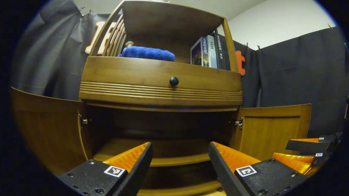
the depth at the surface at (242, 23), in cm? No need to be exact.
109

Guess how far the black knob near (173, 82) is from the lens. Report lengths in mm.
306

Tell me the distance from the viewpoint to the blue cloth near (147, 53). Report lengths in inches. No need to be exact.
13

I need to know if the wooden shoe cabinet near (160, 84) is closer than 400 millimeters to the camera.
Yep.

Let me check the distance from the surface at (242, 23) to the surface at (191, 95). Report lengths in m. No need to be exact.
1.66

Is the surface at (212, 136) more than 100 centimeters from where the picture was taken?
Nope.

